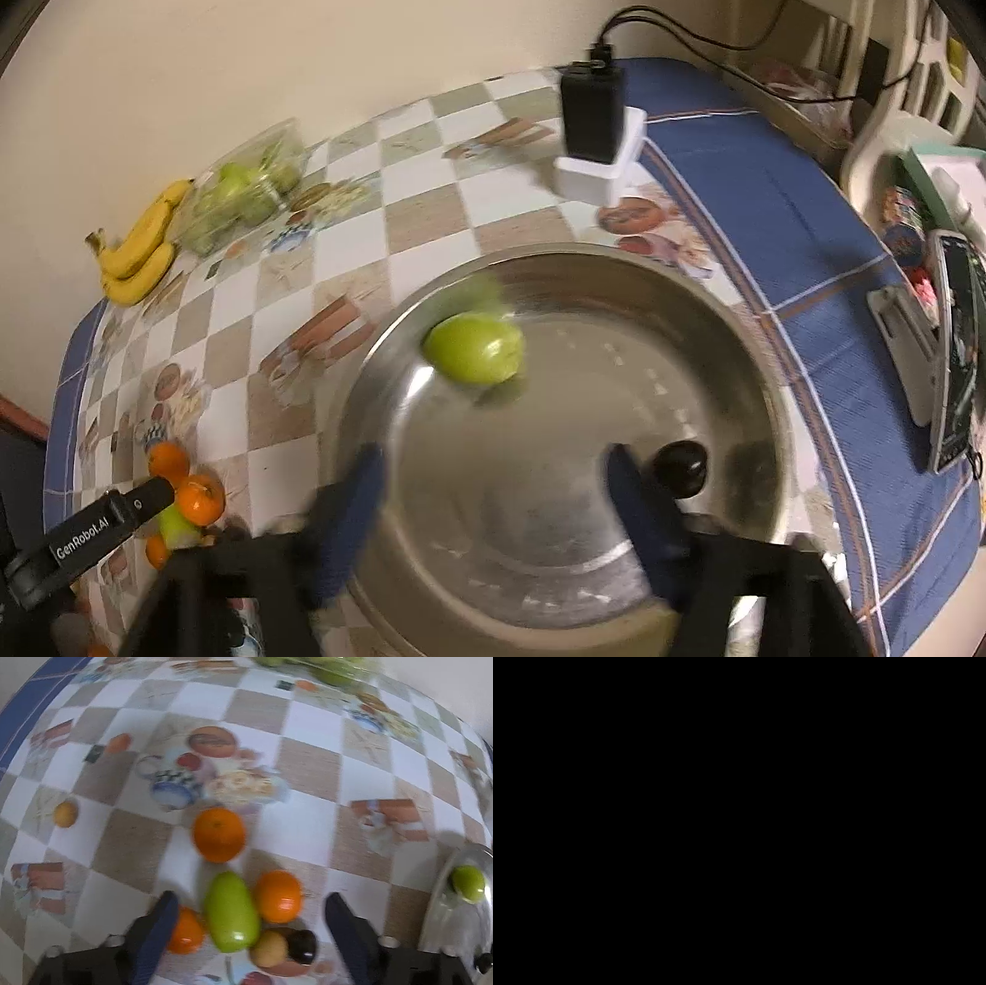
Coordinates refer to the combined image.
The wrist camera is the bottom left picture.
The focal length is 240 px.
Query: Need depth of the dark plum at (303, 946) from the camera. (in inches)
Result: 5.8 inches.
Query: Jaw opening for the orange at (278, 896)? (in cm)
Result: 3.2 centimeters.
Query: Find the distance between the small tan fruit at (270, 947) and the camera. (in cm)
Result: 14.5 centimeters.
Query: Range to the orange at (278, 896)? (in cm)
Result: 14.7 centimeters.
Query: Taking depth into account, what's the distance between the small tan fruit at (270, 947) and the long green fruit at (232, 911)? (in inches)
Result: 1.5 inches.
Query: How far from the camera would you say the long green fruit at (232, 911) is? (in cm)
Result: 14.1 centimeters.
